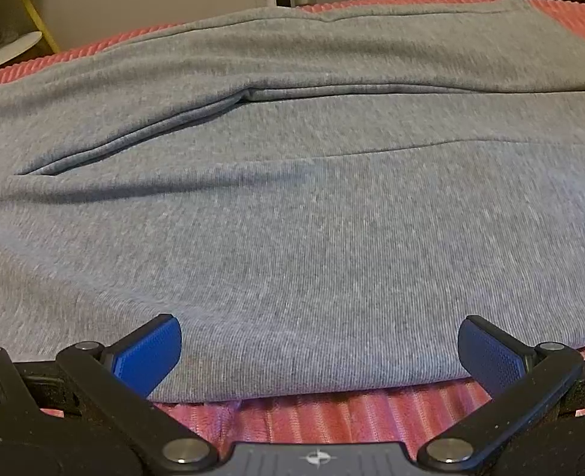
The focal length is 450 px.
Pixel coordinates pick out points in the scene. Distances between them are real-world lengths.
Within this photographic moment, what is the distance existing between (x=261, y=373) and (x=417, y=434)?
2.84 inches

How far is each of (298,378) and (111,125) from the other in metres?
0.272

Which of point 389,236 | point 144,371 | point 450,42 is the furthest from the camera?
point 450,42

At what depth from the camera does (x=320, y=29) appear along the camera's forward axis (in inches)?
17.00

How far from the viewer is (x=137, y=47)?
47.9 cm

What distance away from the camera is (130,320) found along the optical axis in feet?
0.704

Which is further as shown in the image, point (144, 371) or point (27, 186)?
point (27, 186)

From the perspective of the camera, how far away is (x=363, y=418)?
0.604 feet

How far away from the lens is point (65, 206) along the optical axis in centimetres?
30.3

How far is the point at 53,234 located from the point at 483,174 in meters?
0.284

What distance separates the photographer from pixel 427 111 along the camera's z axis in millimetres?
313

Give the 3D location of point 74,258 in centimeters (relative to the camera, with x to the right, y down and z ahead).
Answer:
(-13.7, 1.4, 26.2)

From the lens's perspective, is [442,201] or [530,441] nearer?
[530,441]

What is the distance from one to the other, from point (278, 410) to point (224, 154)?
0.183 metres

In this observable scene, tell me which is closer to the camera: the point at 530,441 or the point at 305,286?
the point at 530,441

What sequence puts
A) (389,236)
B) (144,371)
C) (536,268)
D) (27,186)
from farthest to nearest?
(27,186)
(389,236)
(536,268)
(144,371)

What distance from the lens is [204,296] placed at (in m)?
0.232

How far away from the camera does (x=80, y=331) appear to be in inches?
8.65

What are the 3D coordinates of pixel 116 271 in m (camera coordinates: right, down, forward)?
(-0.103, 0.020, 0.250)

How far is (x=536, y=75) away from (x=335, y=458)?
0.386 metres

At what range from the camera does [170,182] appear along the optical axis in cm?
29.4

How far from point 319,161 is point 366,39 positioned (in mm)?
181

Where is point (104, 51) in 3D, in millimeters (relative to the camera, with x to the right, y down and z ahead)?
(-236, -227, 493)
